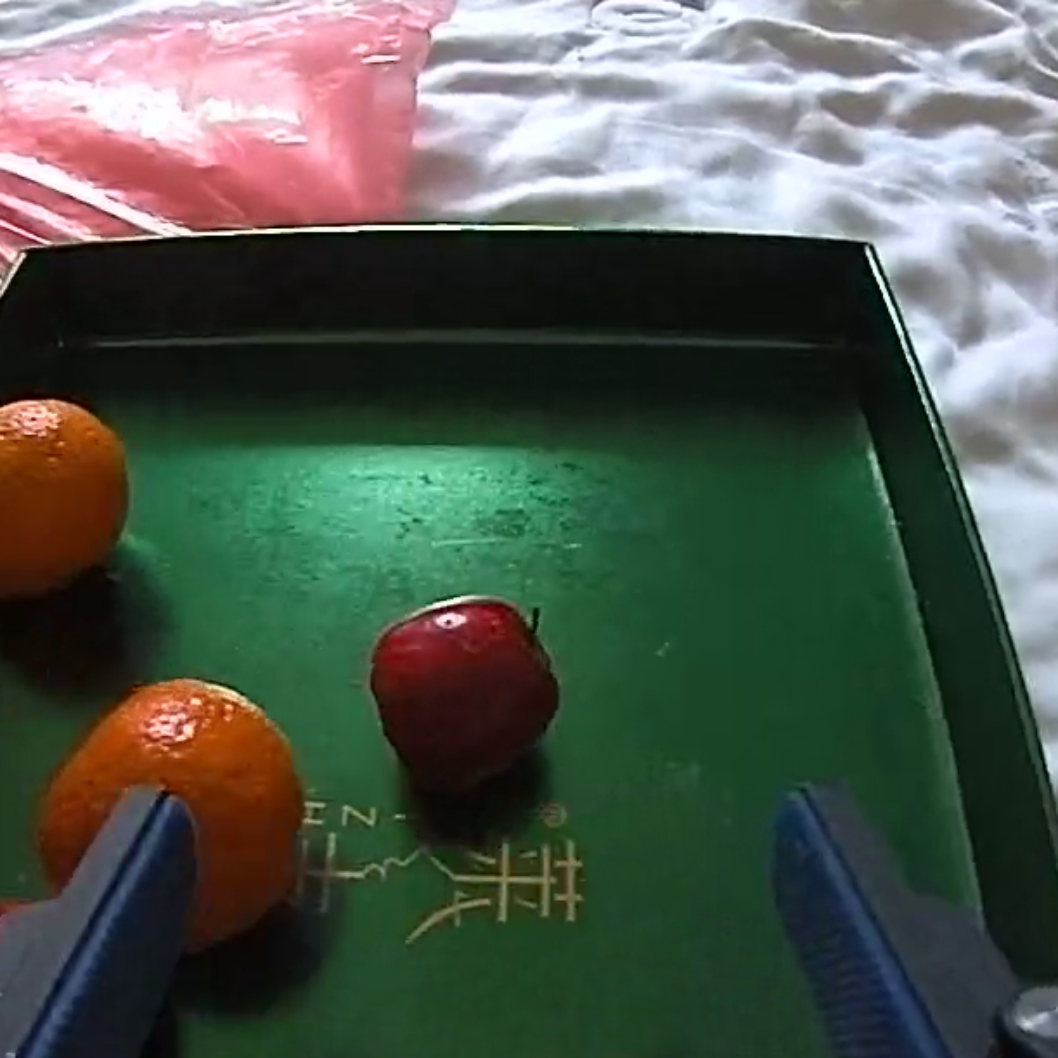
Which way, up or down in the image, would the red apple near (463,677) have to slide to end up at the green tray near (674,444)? up
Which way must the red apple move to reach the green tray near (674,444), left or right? right
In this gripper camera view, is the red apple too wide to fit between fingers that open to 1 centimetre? yes
